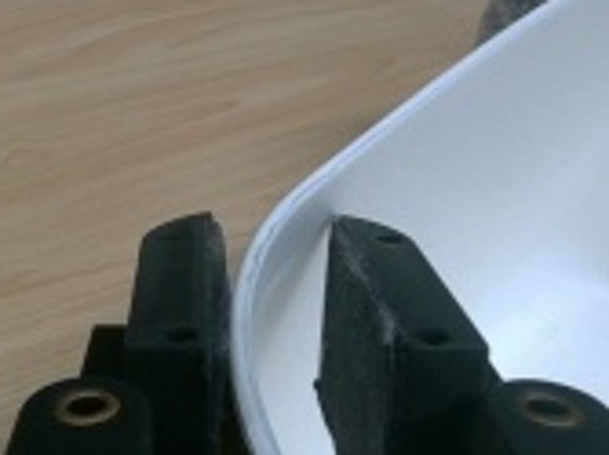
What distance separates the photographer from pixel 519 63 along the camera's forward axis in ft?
0.619

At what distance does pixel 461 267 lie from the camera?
0.748 ft

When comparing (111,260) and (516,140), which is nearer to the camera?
(516,140)

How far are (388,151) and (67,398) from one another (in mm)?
94

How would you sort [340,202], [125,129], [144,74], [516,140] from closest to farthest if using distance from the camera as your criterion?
[340,202] → [516,140] → [125,129] → [144,74]

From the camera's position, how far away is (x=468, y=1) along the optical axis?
0.481m

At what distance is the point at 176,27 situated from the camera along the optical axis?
39.0 centimetres

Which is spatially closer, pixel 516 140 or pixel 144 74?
pixel 516 140

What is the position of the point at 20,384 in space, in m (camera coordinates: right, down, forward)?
(-0.087, 0.048, 0.231)

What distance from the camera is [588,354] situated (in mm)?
269

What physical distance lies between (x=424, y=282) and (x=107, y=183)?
0.230m

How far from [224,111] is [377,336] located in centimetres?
27.9

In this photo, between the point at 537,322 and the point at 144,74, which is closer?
the point at 537,322

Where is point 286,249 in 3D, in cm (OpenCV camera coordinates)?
(-0.3, 0.3, 11.9)

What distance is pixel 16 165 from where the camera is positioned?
11.63 inches

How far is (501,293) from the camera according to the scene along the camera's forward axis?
0.857 ft

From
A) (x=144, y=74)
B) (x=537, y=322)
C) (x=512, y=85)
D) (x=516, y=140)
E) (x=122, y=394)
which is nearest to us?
(x=122, y=394)

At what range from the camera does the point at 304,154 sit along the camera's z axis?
343 millimetres

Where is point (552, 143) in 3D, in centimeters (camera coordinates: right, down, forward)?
(6.8, -2.3, 23.5)

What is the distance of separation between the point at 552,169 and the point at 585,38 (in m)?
0.046

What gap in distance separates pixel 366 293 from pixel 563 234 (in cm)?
19.7

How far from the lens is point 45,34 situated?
360 millimetres

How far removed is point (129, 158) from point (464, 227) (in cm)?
15.2
